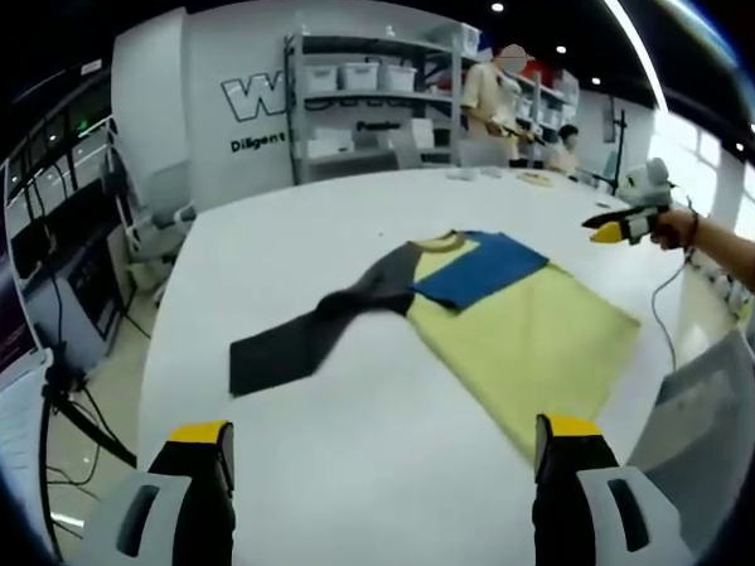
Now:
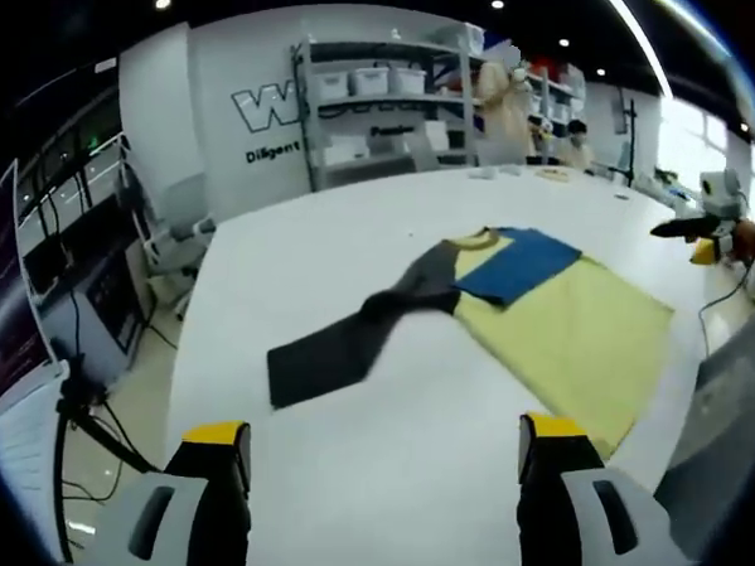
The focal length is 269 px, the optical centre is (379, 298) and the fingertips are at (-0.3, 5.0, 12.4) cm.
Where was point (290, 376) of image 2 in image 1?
[249, 367]
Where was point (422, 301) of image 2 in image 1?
[377, 302]
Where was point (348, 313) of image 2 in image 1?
[306, 310]
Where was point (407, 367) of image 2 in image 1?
[358, 365]
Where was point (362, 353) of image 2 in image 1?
[315, 349]
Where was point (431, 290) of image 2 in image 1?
[388, 291]
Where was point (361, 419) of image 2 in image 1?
[310, 411]
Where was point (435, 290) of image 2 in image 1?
[391, 291]
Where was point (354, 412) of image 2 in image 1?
[304, 404]
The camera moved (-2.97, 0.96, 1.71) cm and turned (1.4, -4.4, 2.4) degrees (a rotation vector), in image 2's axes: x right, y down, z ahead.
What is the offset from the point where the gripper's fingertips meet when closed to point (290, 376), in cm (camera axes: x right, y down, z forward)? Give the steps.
In image 1: (249, 367)
Lens distortion: too large to triangulate
Estimated depth: about 27.7 cm
Right of the camera: about -9.9 cm
Down from the camera: about 8.6 cm
Offset = (right, down, depth) - fingertips = (-9.9, 8.6, 27.7) - (-0.3, 5.0, 12.4) = (-9.6, 3.6, 15.3) cm
Between the fingers? no
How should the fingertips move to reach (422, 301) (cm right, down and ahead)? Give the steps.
In image 1: (377, 302)
Lens distortion: small
Without the rotation = (377, 302) rotated by (-1.4, 4.4, -2.4) degrees = (398, 308)
Shift in x = 398 - 422 = -24 px
Pixels from centre = 398 - 379 = 19 px
Depth = (focal length * move right - pixels from centre * move ahead) / shift = (269 * (-2.97) - 19 * 1.71) / (-24) = (-798.93 - 32.49) / (-24) = -831.42 / (-24) = 34.6 cm
Right of the camera: about 5.7 cm
Down from the camera: about 0.5 cm
Offset = (right, down, depth) - fingertips = (5.7, 0.5, 34.6) - (-0.3, 5.0, 12.4) = (6.0, -4.5, 22.2) cm
Between the fingers? no
